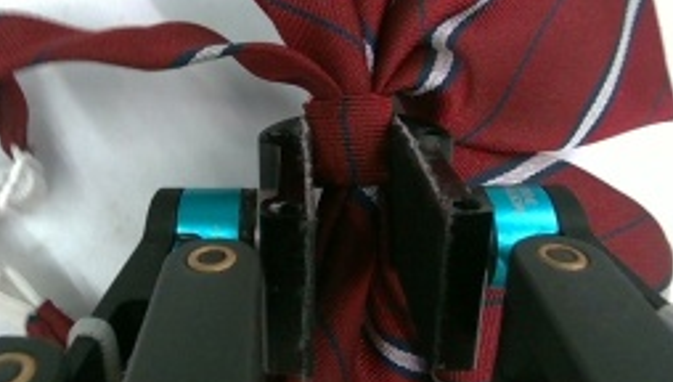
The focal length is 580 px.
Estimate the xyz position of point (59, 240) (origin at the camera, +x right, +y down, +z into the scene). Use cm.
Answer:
(-5.7, 1.0, 11.6)

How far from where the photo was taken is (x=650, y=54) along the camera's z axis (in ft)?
0.379

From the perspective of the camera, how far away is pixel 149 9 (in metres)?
0.124

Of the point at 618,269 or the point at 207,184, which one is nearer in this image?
the point at 618,269

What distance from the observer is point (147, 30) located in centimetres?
8.6

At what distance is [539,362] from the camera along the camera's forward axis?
0.219 feet

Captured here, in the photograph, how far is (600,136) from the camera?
116 mm

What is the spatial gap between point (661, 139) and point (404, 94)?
81 mm

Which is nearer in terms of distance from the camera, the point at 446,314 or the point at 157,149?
the point at 446,314

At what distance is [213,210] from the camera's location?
0.273 ft

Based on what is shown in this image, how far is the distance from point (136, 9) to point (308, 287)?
0.079 metres

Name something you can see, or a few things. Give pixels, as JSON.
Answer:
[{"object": "red striped bow tie", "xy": [472, 27]}]

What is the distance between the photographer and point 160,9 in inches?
4.89

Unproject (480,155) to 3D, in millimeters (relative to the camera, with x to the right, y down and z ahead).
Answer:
(27, -7, 111)

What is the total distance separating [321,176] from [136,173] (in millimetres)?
45

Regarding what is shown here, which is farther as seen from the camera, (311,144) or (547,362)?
(311,144)

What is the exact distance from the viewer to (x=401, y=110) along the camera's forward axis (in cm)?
10.9
